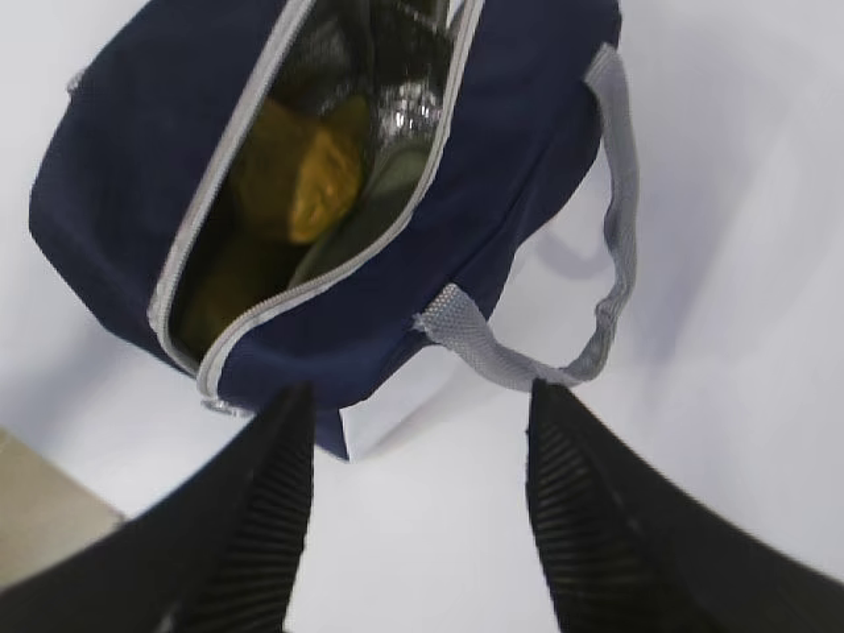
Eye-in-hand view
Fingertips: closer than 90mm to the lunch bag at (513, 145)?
No.
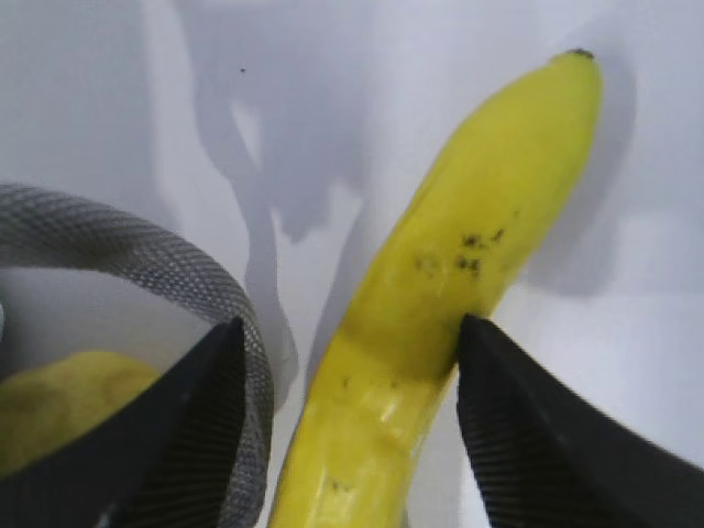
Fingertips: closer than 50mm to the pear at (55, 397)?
No.
